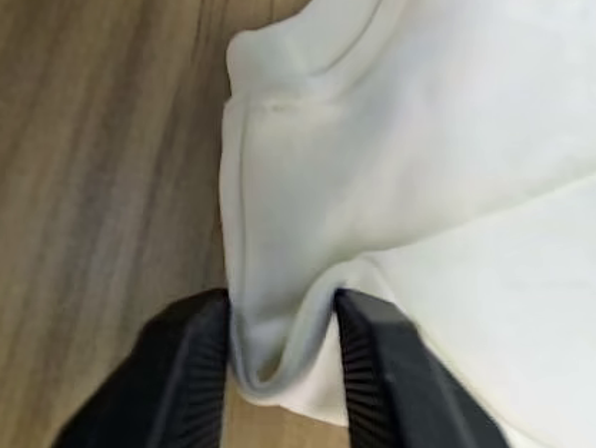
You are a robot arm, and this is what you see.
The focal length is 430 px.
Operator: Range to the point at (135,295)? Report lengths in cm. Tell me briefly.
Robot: Around 10.4 centimetres.
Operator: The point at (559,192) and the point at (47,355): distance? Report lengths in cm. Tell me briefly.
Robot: Looks like 17.1 centimetres.
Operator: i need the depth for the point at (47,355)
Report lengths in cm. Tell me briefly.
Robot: Somewhere near 9.3 centimetres.
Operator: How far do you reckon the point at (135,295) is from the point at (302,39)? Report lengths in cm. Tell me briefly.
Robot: Straight line: 8.7 centimetres.
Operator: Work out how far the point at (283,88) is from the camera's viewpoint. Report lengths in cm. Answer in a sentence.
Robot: It's 12.4 centimetres away.
